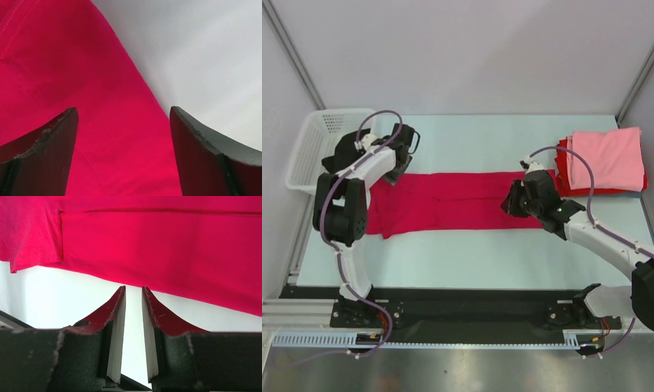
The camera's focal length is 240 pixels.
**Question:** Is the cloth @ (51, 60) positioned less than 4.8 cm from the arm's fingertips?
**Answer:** no

